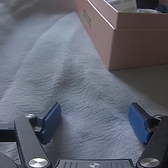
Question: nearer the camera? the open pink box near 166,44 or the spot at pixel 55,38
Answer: The open pink box near 166,44

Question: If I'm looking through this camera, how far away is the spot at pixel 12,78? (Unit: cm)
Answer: 18.9cm

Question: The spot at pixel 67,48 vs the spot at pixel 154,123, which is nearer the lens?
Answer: The spot at pixel 154,123

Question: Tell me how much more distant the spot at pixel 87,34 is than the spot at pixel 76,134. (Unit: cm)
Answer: 12.8cm

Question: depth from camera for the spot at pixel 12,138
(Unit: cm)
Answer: 9.6cm

